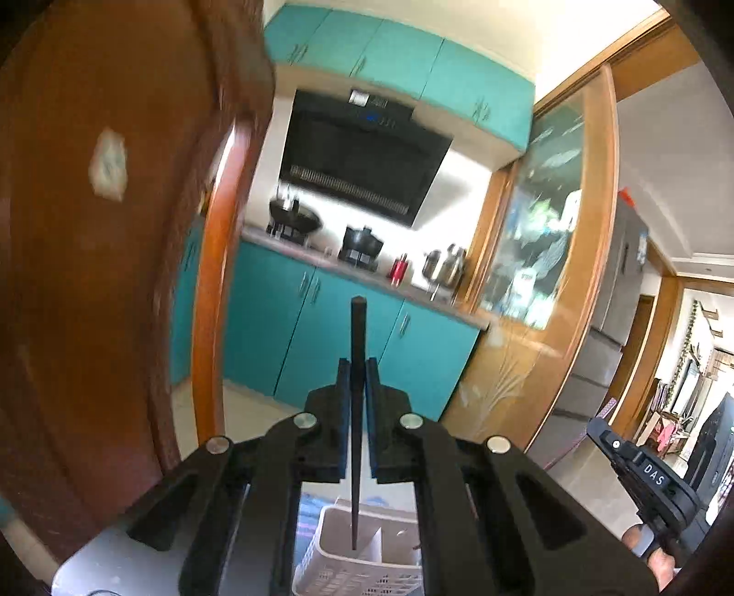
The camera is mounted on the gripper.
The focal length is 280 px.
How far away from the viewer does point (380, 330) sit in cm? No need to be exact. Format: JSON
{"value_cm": 126}

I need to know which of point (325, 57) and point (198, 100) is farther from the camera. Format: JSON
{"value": "point (325, 57)"}

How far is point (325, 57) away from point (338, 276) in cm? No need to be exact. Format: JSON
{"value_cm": 127}

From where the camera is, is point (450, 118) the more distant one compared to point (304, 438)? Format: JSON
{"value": true}

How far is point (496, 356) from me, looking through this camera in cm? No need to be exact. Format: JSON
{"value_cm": 111}

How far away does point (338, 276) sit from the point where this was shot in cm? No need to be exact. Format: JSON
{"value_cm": 123}

